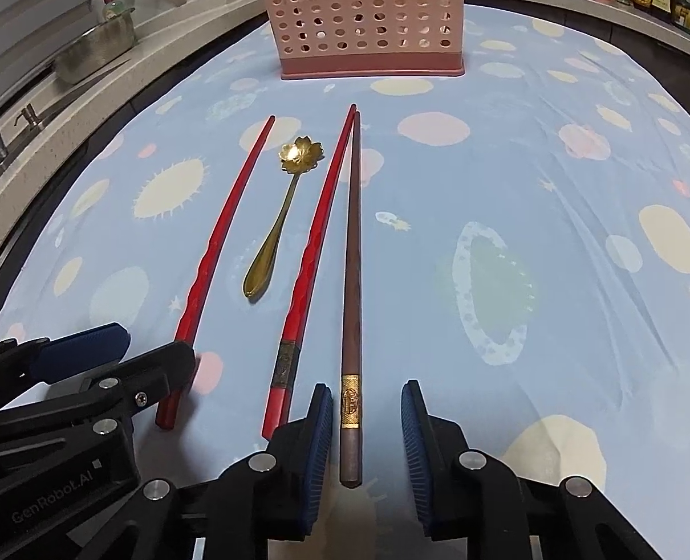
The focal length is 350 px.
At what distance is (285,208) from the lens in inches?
7.61

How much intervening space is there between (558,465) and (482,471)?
0.187ft

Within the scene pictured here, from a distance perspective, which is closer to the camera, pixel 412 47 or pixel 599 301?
pixel 599 301

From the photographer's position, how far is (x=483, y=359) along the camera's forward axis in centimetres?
12.5

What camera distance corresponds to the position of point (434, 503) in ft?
0.203

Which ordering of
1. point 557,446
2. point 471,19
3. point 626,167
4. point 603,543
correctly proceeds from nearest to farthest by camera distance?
point 603,543 → point 557,446 → point 626,167 → point 471,19

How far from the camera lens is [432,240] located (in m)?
0.163

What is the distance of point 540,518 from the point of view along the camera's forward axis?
0.183 ft

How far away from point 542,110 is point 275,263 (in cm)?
23.6

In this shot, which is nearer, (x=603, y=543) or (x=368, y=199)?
(x=603, y=543)

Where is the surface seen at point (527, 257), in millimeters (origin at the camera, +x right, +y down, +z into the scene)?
(84, -12, 149)

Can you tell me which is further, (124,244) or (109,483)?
(124,244)

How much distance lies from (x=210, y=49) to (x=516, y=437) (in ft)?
2.294

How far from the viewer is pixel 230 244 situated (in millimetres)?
184

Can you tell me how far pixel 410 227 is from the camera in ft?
0.556

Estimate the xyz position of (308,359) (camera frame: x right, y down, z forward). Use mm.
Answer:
(-14, 31, 137)

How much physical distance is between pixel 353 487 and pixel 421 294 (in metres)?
0.082

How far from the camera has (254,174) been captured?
220 mm

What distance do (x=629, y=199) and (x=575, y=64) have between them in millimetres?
274

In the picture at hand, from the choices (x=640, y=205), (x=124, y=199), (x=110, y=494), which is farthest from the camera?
(x=124, y=199)

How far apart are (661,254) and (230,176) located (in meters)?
0.271

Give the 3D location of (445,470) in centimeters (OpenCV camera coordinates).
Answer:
(2.3, 4.4, 7.0)

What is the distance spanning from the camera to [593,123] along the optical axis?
0.214 metres
